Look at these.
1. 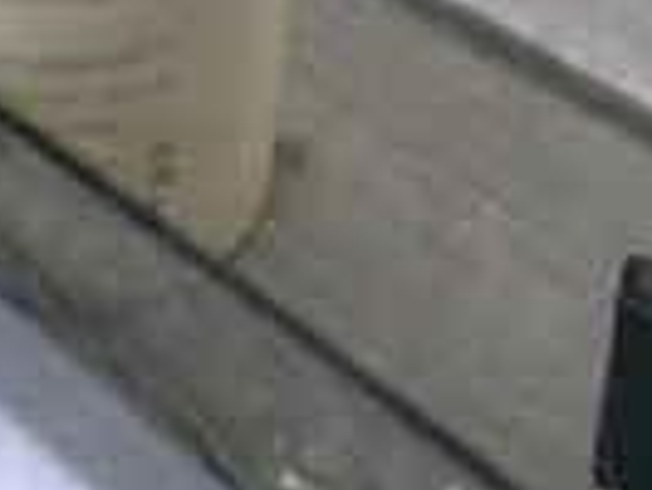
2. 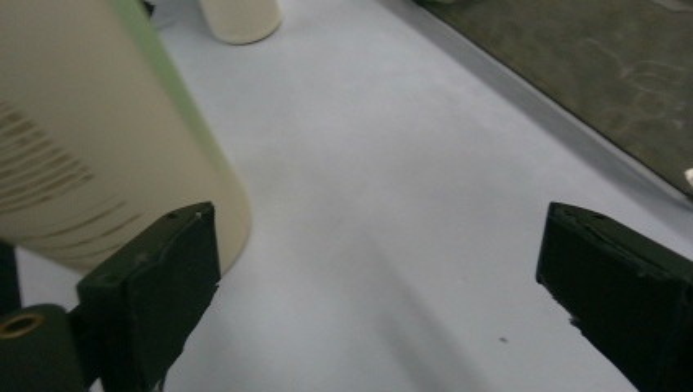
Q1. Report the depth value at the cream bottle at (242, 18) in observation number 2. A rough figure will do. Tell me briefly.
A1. The depth is 25cm.

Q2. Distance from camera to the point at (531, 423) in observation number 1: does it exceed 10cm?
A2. Yes.

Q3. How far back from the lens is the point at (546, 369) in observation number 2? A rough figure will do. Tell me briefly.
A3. The camera is 14cm from the point at (546, 369) in observation number 2.

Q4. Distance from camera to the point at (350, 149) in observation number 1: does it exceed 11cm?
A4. Yes.

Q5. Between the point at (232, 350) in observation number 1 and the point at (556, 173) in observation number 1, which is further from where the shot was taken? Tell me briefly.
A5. That's the point at (556, 173) in observation number 1.

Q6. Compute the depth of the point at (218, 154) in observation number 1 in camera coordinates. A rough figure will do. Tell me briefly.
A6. About 21cm.

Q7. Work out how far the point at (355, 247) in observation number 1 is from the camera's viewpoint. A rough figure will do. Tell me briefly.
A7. Maybe 25cm.

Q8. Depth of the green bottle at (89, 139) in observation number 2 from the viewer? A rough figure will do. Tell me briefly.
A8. The green bottle at (89, 139) in observation number 2 sits about 9cm away.

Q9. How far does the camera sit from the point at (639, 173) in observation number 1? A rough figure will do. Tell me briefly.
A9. Maybe 28cm.

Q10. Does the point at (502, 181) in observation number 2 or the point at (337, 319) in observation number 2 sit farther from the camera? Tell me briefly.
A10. the point at (502, 181) in observation number 2

